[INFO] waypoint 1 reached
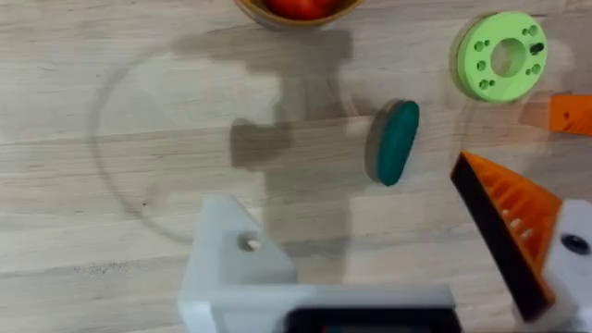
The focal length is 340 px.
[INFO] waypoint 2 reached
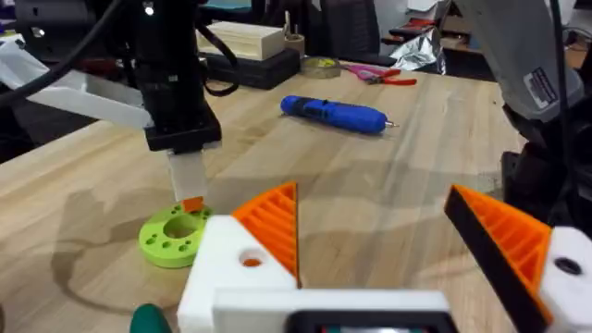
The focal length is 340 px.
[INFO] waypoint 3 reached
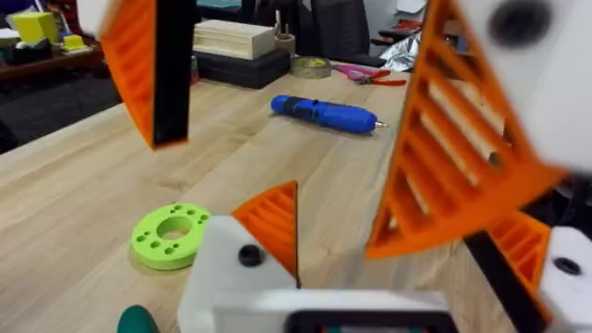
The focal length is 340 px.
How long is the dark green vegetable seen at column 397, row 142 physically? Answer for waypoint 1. 9 cm end to end.
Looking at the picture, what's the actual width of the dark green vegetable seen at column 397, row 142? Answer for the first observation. roughly 3 cm
